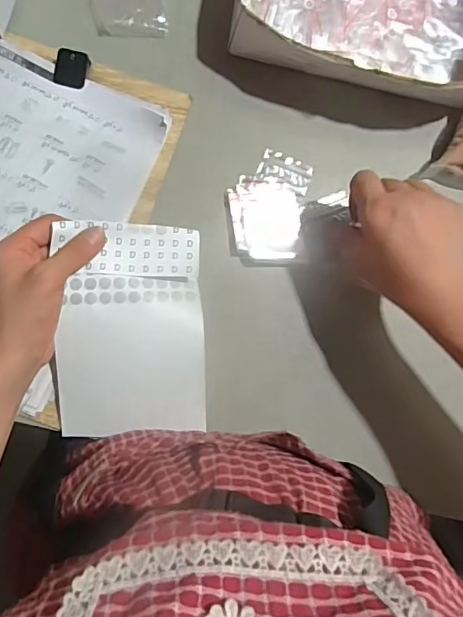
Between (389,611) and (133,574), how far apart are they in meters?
0.11

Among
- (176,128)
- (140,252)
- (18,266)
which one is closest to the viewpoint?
(18,266)

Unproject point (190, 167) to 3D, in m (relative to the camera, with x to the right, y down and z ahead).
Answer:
(-0.040, -0.132, 0.451)

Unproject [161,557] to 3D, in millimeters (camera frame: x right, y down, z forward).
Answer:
(-34, 114, 238)

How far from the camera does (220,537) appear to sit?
9.69 inches

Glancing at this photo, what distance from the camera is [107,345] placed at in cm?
40.8

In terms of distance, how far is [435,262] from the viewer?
37.0 cm

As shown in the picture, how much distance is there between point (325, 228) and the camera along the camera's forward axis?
18.51 inches

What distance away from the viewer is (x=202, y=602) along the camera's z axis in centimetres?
22.2

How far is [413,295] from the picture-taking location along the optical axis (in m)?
0.37

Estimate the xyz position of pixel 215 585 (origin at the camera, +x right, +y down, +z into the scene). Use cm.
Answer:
(-0.9, 12.0, 23.0)

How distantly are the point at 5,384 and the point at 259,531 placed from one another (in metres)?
0.21

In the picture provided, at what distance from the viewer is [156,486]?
13.74 inches

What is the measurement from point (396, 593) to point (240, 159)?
34.9 centimetres

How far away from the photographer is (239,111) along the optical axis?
0.46 m

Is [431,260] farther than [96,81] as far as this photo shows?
No

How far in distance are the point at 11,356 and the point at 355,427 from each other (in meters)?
0.30

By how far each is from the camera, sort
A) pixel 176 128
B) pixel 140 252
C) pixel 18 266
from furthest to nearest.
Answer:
pixel 176 128
pixel 140 252
pixel 18 266

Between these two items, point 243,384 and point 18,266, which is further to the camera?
point 243,384

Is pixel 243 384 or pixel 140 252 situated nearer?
pixel 140 252

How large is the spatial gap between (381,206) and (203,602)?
28.1cm

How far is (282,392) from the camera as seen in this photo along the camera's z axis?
0.46 m

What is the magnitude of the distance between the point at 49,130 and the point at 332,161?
0.868ft
